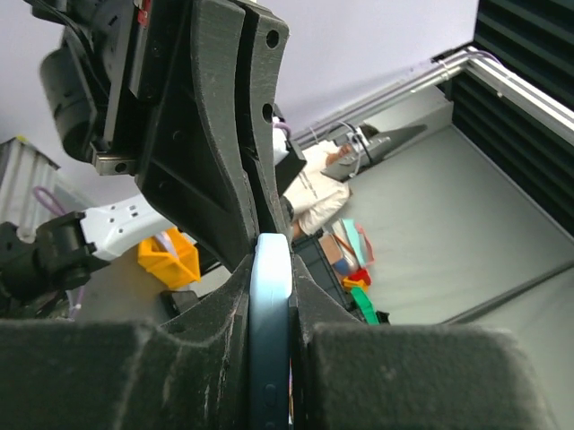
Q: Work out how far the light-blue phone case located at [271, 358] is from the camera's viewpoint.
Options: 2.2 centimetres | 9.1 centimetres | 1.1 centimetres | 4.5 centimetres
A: 9.1 centimetres
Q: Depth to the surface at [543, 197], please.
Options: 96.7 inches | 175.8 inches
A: 96.7 inches
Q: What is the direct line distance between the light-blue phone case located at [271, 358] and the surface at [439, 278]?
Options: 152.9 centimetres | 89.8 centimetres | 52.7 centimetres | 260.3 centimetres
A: 260.3 centimetres
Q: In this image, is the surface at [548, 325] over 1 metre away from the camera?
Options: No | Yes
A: Yes
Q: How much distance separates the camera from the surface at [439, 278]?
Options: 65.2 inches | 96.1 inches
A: 96.1 inches
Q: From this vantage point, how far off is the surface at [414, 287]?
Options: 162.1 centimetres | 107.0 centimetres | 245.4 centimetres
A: 245.4 centimetres
